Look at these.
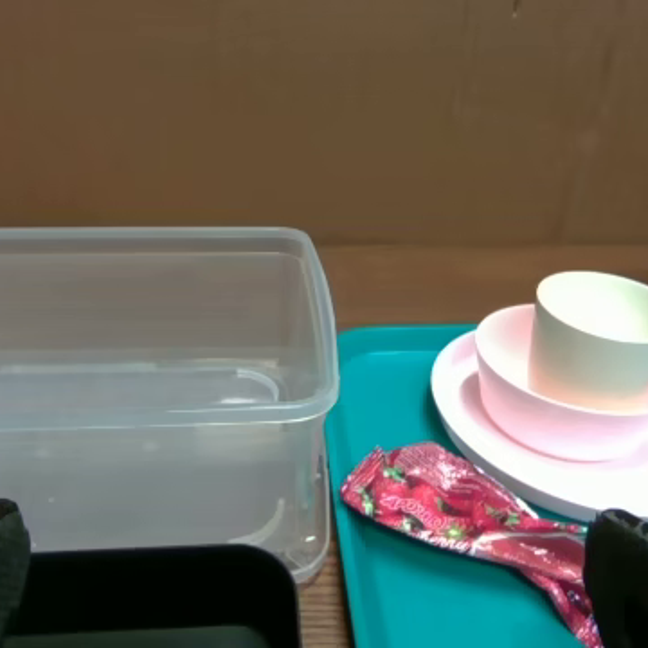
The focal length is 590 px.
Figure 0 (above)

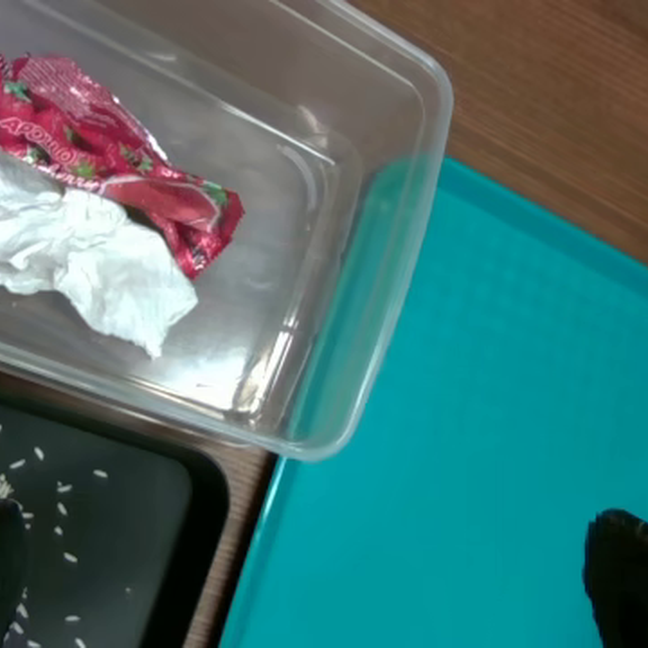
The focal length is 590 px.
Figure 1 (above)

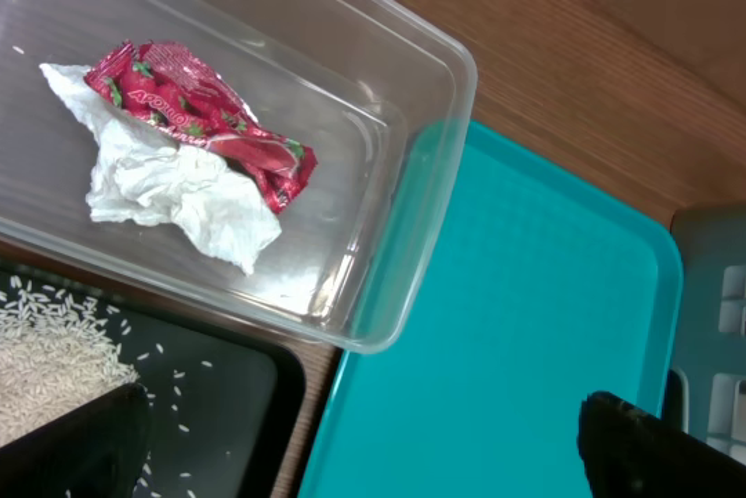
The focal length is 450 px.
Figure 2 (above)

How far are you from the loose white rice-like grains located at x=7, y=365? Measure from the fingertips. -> 252 millimetres
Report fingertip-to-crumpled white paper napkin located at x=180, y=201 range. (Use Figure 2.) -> 210 millimetres
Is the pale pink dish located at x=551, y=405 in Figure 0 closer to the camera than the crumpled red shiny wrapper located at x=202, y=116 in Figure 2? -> No
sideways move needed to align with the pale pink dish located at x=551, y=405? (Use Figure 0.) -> 131 millimetres to the right
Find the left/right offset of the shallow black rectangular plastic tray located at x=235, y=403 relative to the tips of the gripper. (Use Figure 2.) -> 85 millimetres to the left
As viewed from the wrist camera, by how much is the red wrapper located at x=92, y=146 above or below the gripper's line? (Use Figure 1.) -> 29 millimetres up
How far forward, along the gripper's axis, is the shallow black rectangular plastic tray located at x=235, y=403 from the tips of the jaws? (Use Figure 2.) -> 146 millimetres
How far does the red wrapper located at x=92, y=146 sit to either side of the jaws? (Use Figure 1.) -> 98 millimetres to the left
